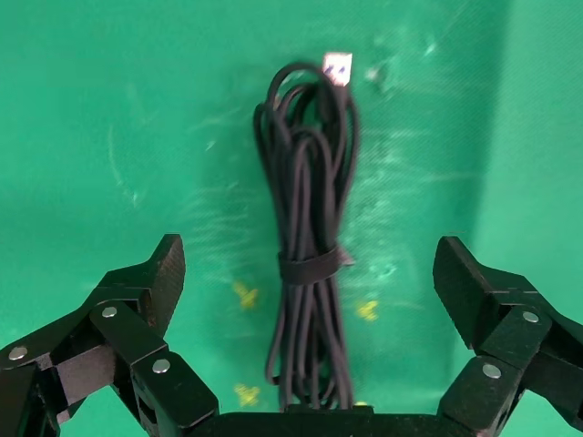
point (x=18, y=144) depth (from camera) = 21.1 cm
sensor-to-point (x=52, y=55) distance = 19.8 cm
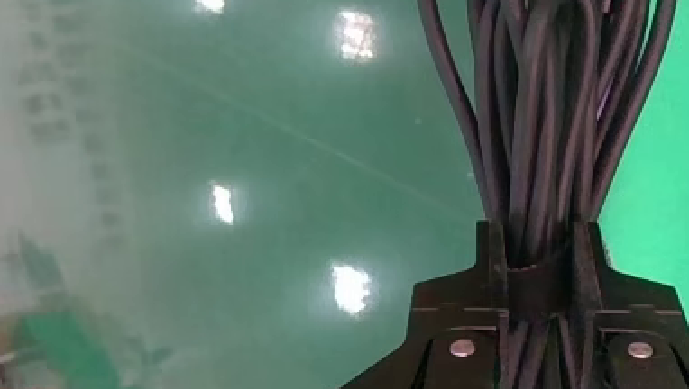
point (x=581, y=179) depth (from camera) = 15.1 cm
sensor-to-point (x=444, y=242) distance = 56.8 cm
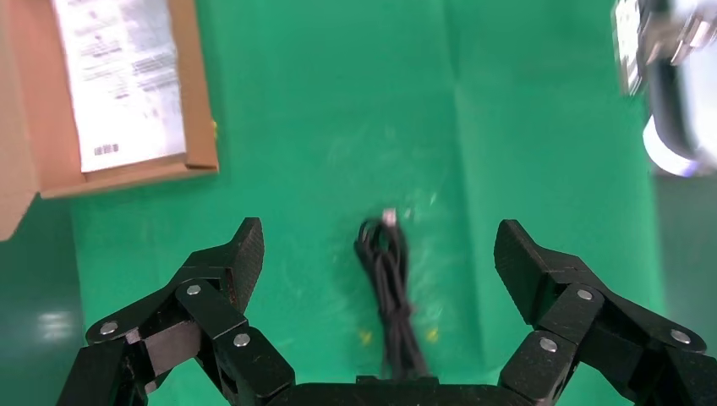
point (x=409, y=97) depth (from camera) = 33.0 cm
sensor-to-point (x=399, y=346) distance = 33.2 cm
